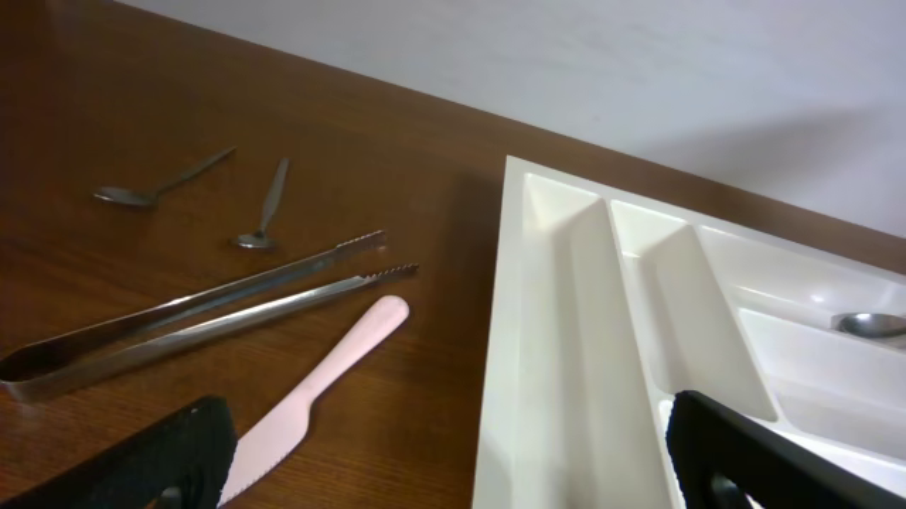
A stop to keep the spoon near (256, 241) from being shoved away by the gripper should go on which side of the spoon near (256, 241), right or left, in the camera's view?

Left.

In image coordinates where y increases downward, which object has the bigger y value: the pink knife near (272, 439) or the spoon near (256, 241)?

The pink knife.

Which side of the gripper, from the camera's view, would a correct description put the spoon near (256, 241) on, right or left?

Left.

